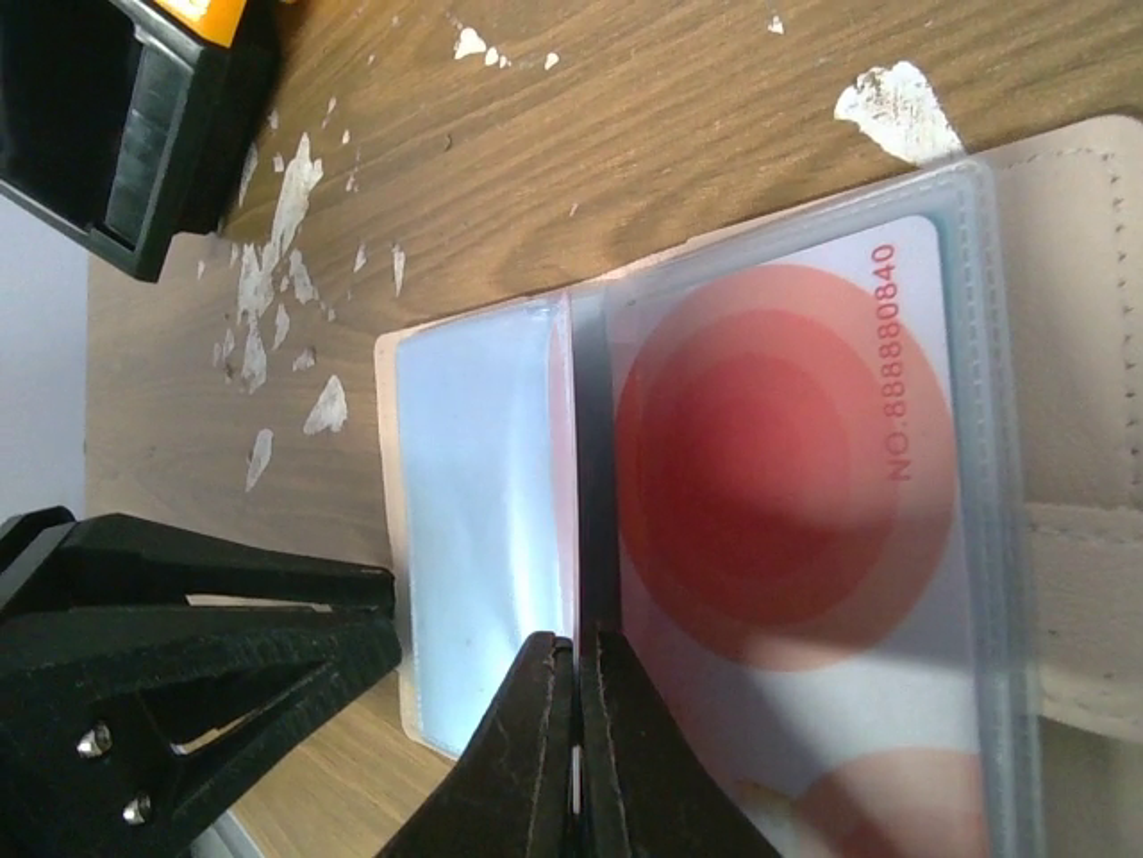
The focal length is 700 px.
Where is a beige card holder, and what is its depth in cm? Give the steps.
Pixel: (1068, 183)
Edges: (1062, 129), (1062, 721)
Apparent span = 721 - 129 = 592 px
Real span: about 6.7 cm
Distance from the camera = focal length * real span / apparent span = 700 * 6.7 / 592 = 7.9 cm
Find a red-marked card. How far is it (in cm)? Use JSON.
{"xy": [795, 572], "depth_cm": 9.8}
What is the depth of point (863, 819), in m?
0.092
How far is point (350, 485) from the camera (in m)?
0.213
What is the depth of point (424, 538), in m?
0.170
